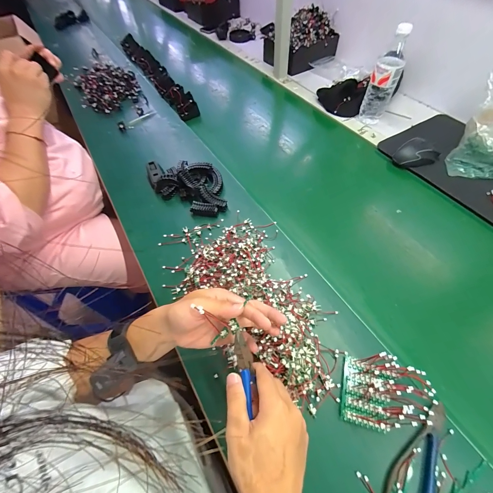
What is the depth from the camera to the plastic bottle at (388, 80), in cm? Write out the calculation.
Opposite edges: (406, 22), (367, 125)
Real size across the view ≈ 29.9 cm
Size in pixels = √((406 - 367)² + (125 - 22)²) = 110 px
Focal length ≈ 250 px
Distance from the camera = focal length · real size / size in pixels = 250 · 29.9 / 110 = 68.0 cm
